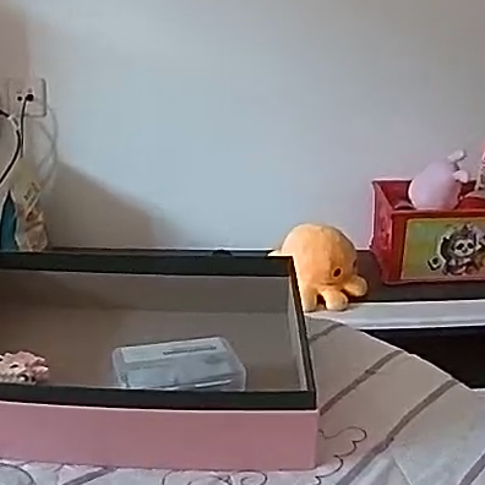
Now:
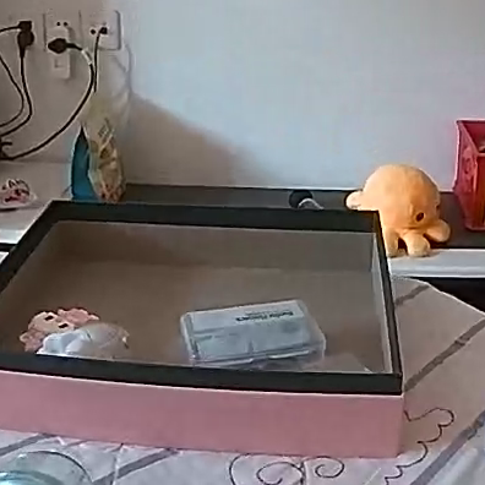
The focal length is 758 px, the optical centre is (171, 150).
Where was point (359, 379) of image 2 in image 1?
[279, 396]
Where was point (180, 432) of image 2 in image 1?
[117, 452]
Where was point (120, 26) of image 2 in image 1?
[46, 93]
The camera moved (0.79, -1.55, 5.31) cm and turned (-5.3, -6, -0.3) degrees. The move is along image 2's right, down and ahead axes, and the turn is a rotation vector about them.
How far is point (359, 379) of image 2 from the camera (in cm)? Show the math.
Same point in image 1: (279, 396)
Lens distortion: too large to triangulate
Depth ~ 39.3 cm
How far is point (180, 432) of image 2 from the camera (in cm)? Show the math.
Same point in image 1: (117, 452)
Lens distortion: too large to triangulate
Depth ~ 42.1 cm
